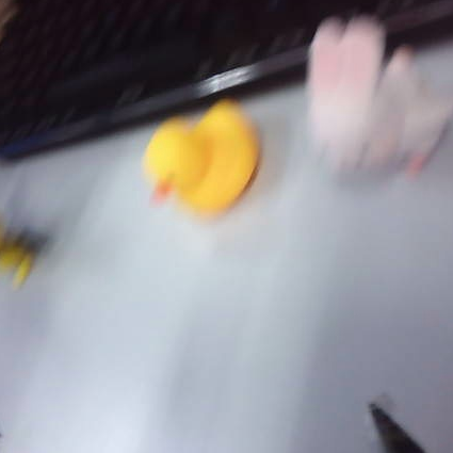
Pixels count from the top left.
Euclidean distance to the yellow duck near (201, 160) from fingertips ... 13 centimetres
